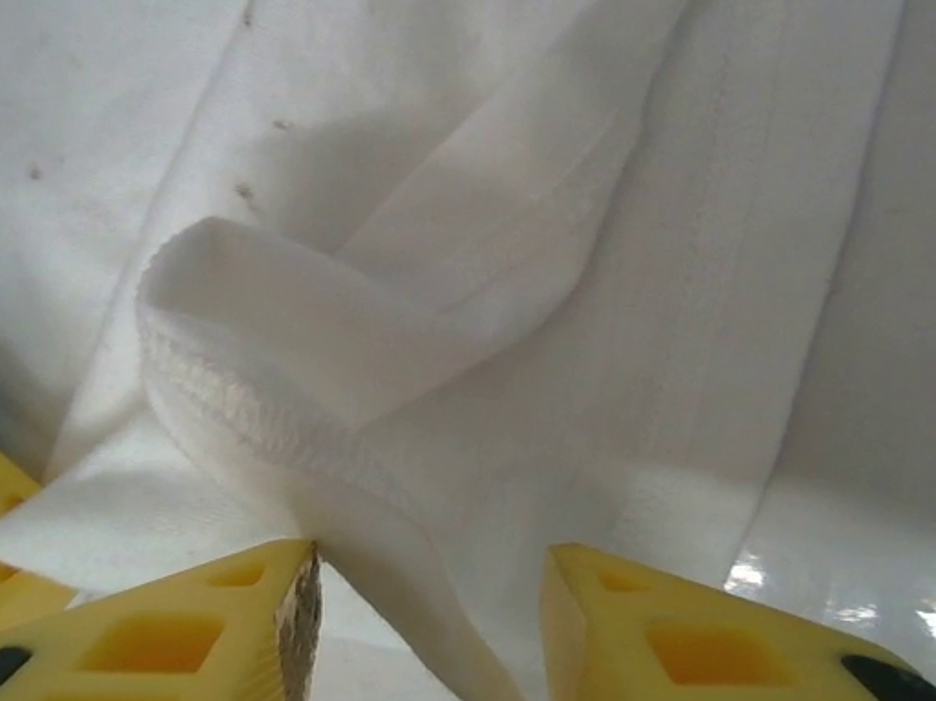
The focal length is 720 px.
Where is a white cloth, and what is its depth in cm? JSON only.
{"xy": [422, 117], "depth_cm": 11.4}
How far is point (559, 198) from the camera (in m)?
0.106
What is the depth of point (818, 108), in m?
0.093
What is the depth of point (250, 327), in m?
0.115
